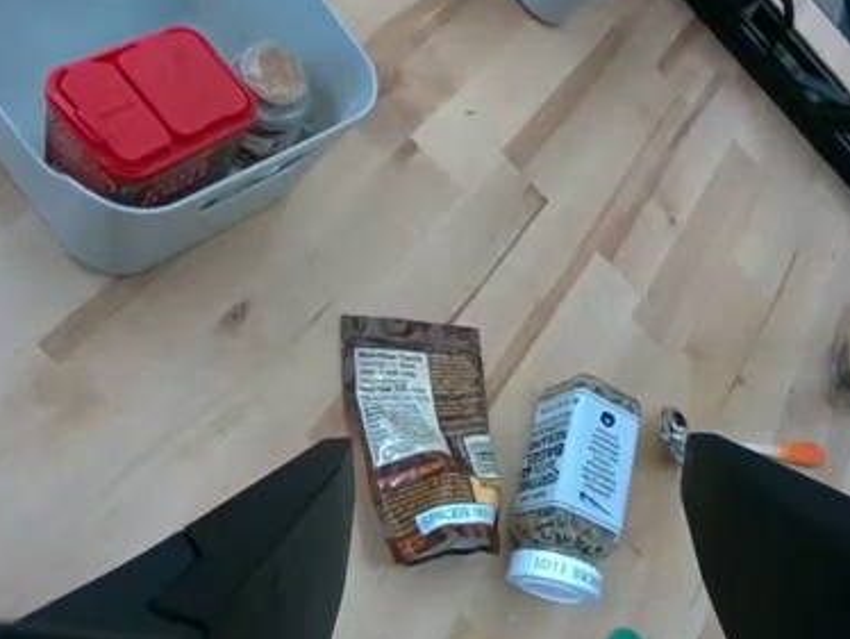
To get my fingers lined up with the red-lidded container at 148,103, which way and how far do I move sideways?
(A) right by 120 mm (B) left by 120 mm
B
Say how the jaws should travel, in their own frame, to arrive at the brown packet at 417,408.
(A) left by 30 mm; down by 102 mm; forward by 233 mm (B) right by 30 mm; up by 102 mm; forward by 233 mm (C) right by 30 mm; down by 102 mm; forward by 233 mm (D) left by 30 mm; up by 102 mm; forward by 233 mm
A
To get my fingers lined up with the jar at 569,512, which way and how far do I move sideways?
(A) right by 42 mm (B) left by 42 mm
A
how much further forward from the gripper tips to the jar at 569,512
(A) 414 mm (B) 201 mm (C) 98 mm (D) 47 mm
B
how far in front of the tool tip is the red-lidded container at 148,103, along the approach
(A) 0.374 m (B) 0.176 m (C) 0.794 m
B
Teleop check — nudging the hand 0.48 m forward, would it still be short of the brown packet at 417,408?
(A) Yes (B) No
B
